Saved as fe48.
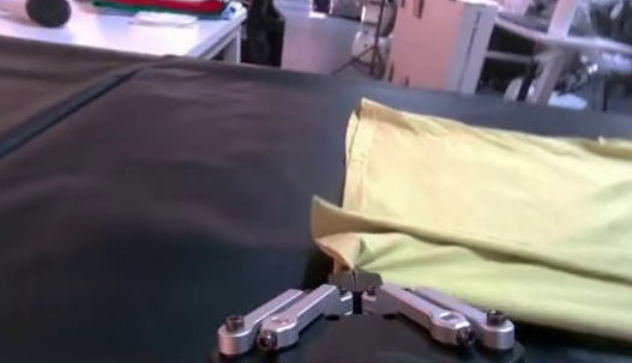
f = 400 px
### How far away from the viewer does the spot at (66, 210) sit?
29 cm

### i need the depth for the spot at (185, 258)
26 cm

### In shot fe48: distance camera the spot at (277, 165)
38 cm

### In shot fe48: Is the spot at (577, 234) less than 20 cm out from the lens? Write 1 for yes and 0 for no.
0

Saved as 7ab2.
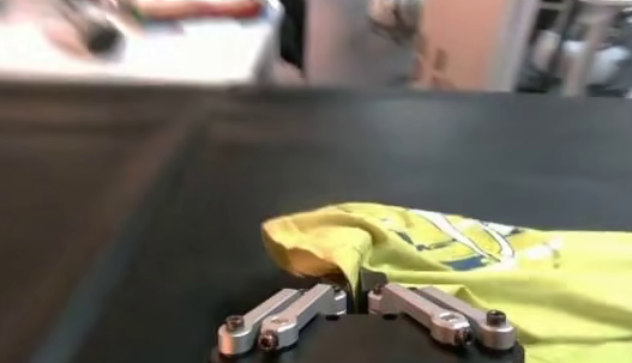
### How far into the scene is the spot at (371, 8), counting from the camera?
387 cm

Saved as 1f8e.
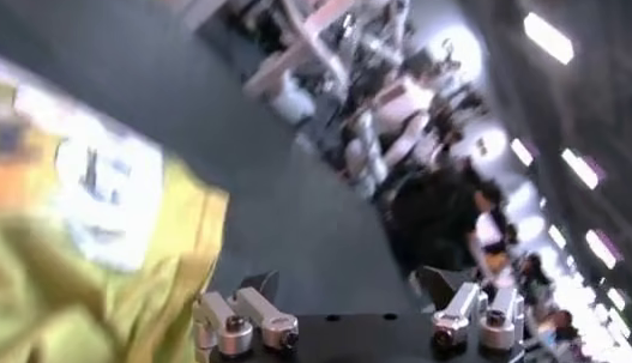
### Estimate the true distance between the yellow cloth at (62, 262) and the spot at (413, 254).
323 cm

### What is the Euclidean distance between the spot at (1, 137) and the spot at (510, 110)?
704 cm

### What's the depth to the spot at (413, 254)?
327 cm

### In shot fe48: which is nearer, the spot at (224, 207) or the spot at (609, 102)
The spot at (224, 207)

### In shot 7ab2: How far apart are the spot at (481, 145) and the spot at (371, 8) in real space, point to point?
378 cm

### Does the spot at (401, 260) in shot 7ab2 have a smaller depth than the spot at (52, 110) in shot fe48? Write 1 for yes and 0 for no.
1

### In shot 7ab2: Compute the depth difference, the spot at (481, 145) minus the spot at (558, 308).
23 cm

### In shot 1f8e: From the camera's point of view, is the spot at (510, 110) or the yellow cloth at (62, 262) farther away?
The spot at (510, 110)

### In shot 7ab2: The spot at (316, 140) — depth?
49 cm

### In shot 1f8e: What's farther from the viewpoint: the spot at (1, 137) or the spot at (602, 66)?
The spot at (602, 66)

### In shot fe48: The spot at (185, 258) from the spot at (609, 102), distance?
449 cm

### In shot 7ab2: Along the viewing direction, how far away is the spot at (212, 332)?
28 cm

